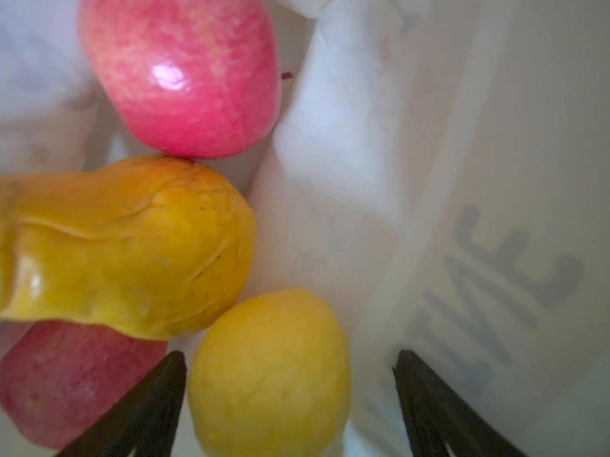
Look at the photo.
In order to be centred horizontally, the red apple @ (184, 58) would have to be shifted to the right.
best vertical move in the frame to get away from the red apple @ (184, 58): down
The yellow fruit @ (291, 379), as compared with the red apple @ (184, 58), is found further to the right in the image.
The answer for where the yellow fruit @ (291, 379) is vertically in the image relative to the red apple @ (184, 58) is down.
